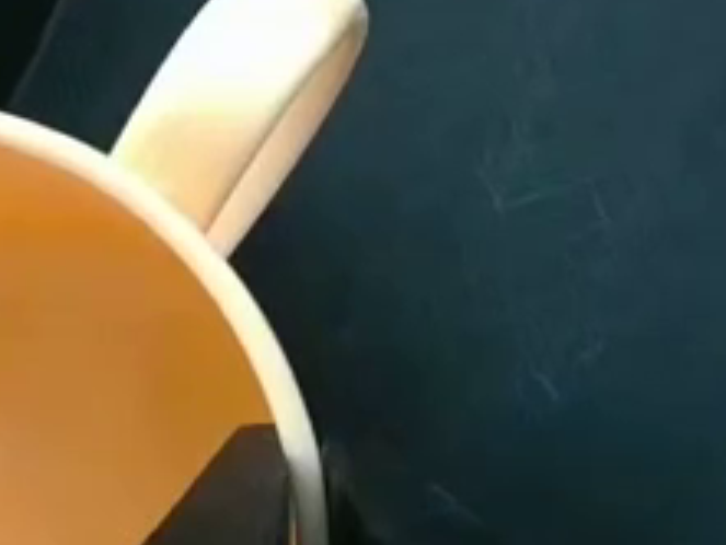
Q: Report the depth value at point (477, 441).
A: 19.8 cm
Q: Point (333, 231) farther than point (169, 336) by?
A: 5.9 cm
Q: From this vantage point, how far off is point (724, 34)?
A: 20.5 cm
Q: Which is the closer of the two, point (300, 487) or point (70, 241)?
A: point (300, 487)
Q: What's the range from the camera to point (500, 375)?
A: 19.8 cm
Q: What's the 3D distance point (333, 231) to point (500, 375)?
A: 4.0 cm
